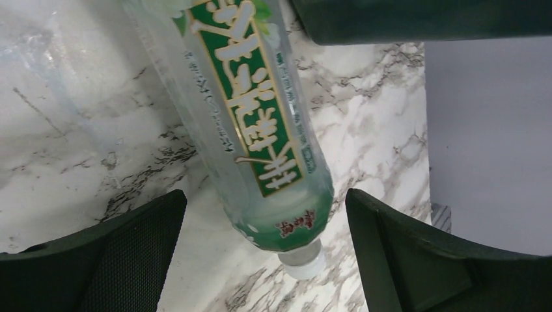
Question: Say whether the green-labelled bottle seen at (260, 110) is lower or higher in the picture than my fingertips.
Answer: higher

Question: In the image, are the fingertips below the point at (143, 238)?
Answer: no

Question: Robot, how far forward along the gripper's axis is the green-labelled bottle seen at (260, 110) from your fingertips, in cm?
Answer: 0.9 cm

